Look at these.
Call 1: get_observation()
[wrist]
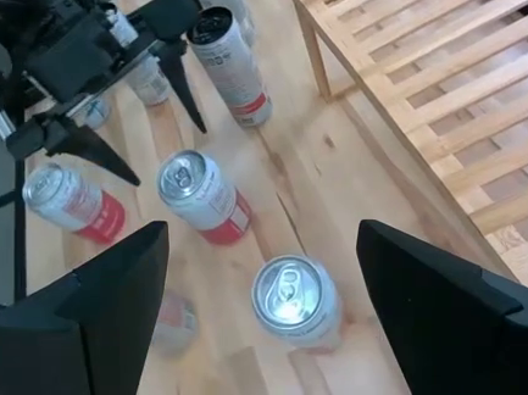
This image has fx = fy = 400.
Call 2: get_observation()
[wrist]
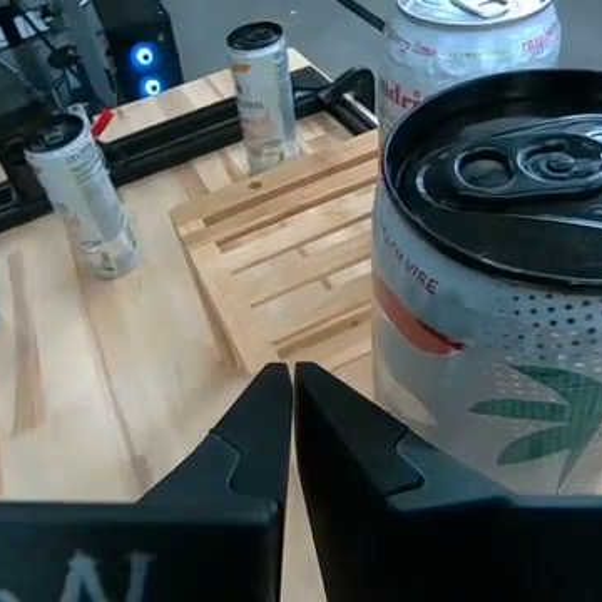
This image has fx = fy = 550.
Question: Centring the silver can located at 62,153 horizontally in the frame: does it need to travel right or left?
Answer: right

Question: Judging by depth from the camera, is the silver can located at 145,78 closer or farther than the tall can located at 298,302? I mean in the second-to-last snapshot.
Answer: farther

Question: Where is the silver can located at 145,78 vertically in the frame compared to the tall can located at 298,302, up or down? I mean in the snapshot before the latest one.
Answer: up

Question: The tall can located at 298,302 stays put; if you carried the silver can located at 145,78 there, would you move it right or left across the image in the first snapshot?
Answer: right

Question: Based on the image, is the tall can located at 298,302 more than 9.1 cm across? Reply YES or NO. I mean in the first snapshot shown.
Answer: NO

